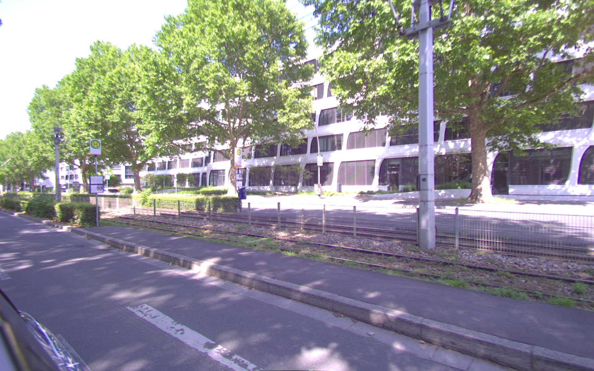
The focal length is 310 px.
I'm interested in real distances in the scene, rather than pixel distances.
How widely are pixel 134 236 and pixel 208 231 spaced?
2.38 m

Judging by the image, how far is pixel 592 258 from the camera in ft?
20.0

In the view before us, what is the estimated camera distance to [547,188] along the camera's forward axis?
86.1 feet

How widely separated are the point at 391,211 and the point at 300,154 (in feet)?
96.0

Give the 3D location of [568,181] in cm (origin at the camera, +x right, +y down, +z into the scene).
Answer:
(2273, -22, 2542)

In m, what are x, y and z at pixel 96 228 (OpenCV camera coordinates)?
(-7.12, 1.56, 11.20)

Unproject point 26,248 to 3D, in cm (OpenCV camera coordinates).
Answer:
(-688, 161, 798)

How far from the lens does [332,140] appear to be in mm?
40879

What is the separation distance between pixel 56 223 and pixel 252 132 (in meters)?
26.3

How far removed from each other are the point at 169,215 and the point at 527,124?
71.8 feet

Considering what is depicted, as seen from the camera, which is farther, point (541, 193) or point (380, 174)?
point (380, 174)

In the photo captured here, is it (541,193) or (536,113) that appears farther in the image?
(541,193)

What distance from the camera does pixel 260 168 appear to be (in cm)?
4349

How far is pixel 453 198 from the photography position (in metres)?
24.5

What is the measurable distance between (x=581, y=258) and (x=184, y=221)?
518 inches

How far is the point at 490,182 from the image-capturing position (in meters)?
19.4

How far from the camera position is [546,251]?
6.61 metres

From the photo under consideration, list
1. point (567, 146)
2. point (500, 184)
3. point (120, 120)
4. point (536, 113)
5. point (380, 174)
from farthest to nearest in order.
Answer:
point (120, 120)
point (380, 174)
point (500, 184)
point (567, 146)
point (536, 113)

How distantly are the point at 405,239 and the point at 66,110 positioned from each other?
71.1 m

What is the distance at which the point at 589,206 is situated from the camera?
51.5 ft

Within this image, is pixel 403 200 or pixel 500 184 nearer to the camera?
pixel 403 200

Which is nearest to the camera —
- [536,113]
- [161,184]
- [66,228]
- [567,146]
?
[66,228]

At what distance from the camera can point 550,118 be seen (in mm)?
18552
